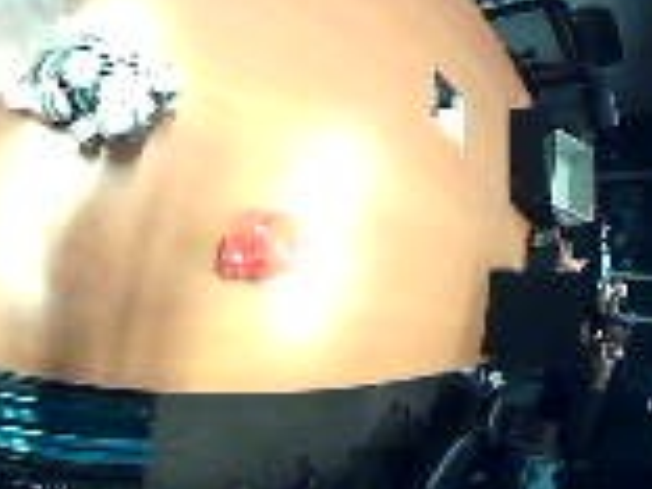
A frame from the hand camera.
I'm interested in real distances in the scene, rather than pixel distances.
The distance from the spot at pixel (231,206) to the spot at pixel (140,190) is 12.5 cm.
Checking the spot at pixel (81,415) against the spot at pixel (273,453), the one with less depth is the spot at pixel (81,415).
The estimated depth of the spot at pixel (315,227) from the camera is 50.6 cm.
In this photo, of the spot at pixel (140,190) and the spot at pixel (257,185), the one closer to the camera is the spot at pixel (140,190).
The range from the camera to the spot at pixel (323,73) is 51.3 cm.
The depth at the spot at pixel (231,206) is 40.8 cm.
